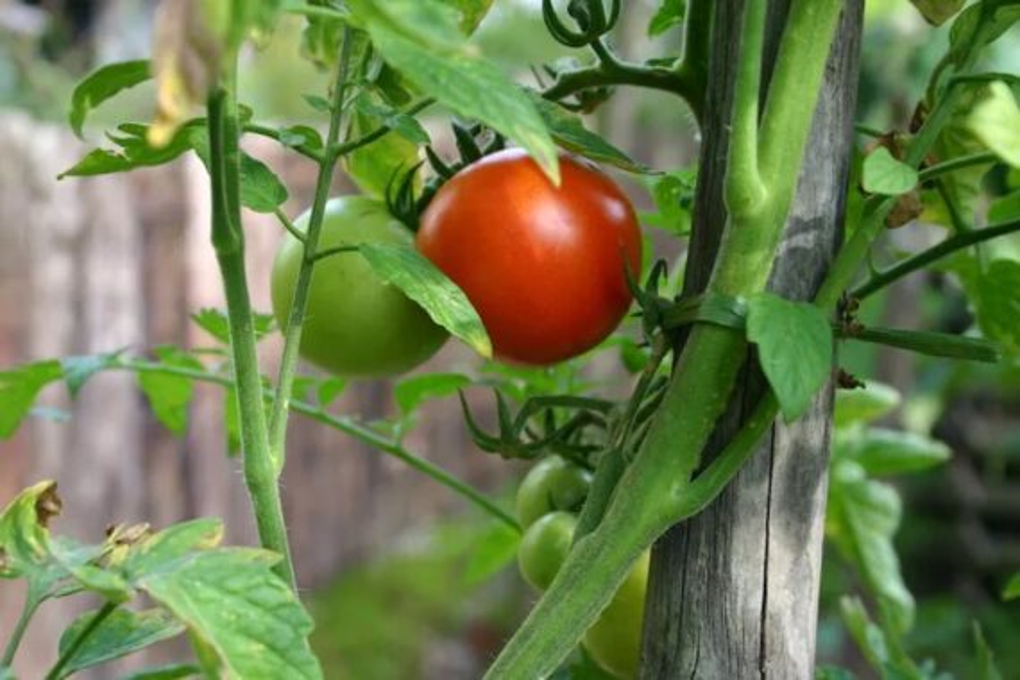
What's the camera's distance to the green unripe tomato at (355, 297)? Roughly is fine. 649 mm
What's the camera's distance to the green leaf at (870, 537)? Roughly is fine. 846 mm
What's the camera's distance to the red ripe tomato at (535, 253)? Roughly is fine. 634 mm
What's the camera's distance to the tomato stem at (244, 319)? Roughly is fine. 549 mm
What's the camera's distance to the green foliage at (428, 290)? Roughly is fine. 579 mm
What's the camera's distance to the surface at (813, 369)? Roughly is fine. 552 mm
What is the distance between the camera and the surface at (206, 36)? Roughly is fine. 438 mm
From the camera, how far is the surface at (489, 263)? Roughly is fine. 636 mm
